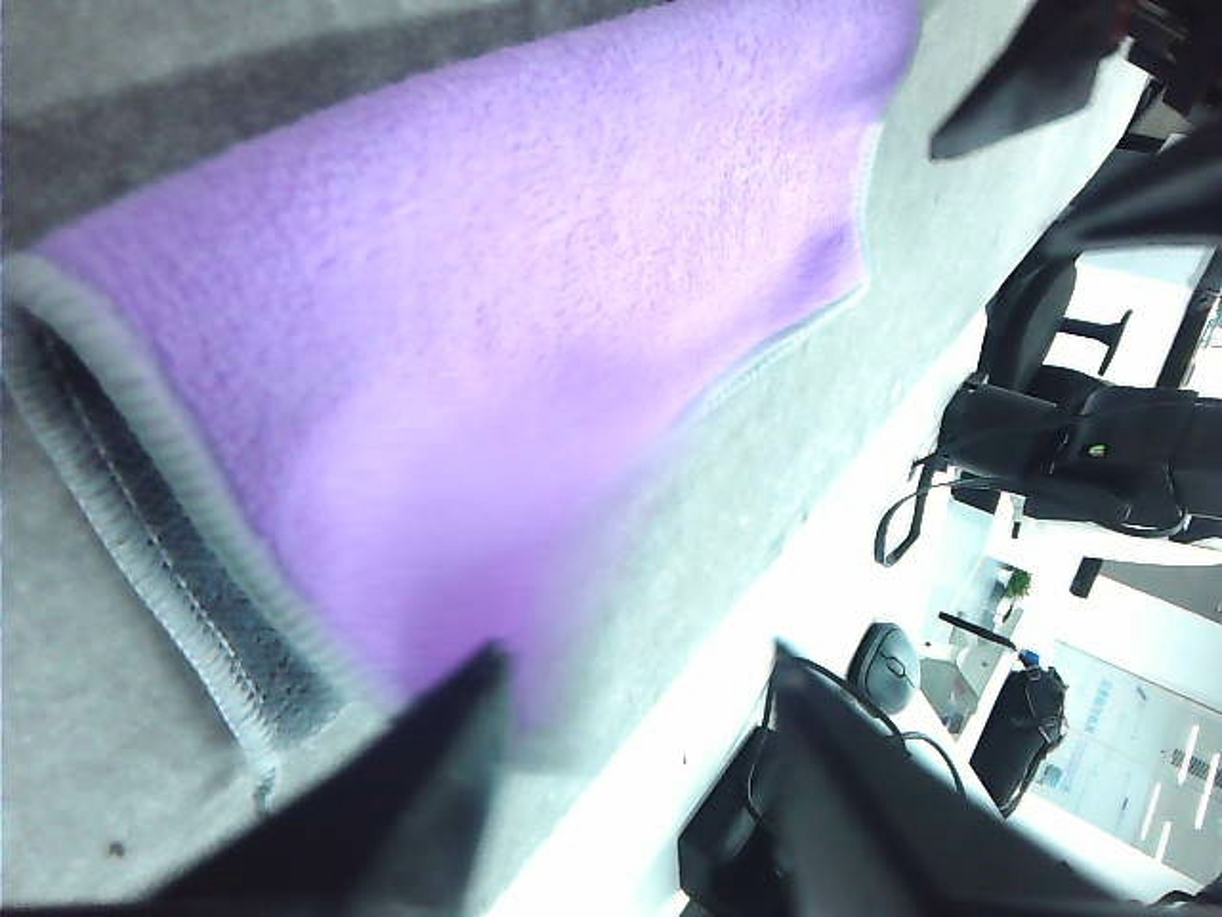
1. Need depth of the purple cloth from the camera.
15.2 centimetres.
